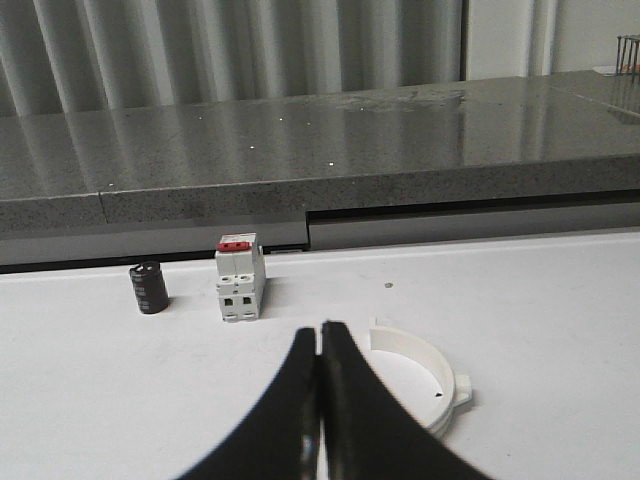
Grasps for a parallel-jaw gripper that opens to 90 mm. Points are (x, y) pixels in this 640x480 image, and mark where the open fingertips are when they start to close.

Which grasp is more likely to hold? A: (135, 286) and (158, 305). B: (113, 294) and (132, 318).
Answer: A

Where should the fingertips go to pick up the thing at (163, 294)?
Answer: [[116, 304], [185, 286]]

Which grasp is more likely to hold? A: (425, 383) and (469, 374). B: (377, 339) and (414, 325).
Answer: A

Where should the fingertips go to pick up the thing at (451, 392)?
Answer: [[419, 374], [454, 365]]

